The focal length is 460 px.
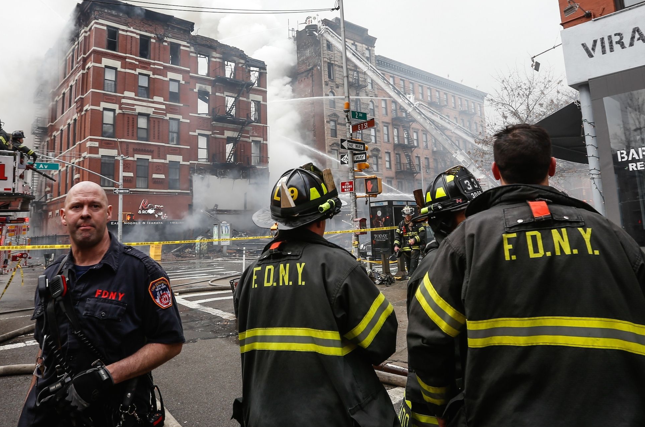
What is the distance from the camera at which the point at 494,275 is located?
72.5 inches

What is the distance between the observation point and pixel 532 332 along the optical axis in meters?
1.78

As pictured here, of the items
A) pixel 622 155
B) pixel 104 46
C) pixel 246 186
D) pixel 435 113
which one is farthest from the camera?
pixel 435 113

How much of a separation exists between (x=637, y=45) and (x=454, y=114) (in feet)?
172

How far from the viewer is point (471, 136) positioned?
2174 inches

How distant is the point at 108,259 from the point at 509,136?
87.4 inches

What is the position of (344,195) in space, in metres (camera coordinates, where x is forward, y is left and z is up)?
(44.12, -2.06, 1.88)

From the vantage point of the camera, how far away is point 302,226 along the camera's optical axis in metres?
2.42

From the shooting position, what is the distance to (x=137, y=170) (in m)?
31.6

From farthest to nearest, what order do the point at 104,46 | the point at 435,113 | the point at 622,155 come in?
the point at 435,113, the point at 104,46, the point at 622,155

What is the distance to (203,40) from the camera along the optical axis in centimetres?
3678

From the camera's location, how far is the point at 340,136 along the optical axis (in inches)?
1785

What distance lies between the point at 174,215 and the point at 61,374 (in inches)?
1253

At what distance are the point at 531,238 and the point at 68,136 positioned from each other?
37706 mm

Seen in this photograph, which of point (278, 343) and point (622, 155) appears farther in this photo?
point (622, 155)

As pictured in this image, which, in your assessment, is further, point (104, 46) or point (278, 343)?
point (104, 46)

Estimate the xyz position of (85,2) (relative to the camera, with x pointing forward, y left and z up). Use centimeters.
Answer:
(3132, 1709, 1522)

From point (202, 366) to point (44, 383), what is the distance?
152 inches

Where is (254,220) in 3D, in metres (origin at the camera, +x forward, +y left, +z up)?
(33.39, 4.99, -0.41)

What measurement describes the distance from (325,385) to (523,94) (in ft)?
90.0

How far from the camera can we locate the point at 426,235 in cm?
1169

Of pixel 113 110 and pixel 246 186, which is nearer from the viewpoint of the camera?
pixel 113 110

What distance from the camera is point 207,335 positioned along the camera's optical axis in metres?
7.68
